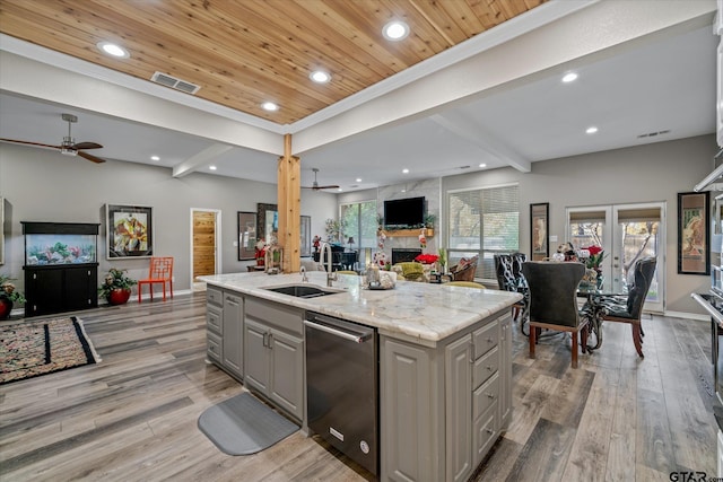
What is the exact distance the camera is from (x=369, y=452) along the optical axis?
1677 mm

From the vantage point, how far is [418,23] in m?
2.13

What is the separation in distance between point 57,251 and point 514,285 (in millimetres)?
7885

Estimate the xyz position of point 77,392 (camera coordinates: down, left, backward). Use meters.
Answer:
(1.34, 2.51, -2.72)

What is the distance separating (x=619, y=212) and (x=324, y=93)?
5.83 meters

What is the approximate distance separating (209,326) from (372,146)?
387 centimetres

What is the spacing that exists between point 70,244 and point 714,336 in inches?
347

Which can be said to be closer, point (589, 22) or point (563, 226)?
point (589, 22)

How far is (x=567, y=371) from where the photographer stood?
10.2 feet

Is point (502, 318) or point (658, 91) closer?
point (502, 318)

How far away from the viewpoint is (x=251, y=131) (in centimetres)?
392

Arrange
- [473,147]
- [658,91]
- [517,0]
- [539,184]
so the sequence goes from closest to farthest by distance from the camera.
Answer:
[517,0], [658,91], [473,147], [539,184]

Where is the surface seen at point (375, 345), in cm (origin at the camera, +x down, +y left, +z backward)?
(55, -7, -162)

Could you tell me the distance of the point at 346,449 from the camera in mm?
1808

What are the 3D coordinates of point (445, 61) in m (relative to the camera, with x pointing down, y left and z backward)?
(-1.50, -0.70, -2.57)

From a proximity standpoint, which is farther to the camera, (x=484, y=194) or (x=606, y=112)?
(x=484, y=194)

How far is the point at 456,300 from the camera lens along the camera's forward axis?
6.89ft

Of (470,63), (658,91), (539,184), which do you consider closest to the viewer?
(470,63)

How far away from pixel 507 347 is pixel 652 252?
5.29 meters

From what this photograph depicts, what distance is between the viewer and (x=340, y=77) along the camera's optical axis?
113 inches

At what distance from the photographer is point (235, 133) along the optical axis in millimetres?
3793

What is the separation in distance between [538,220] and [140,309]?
8147 millimetres

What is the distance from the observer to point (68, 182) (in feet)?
19.3
